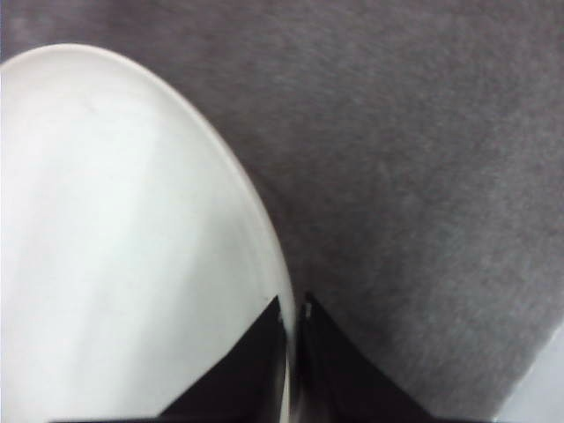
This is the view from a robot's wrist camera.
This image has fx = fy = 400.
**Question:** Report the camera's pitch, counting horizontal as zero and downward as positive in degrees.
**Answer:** 67 degrees

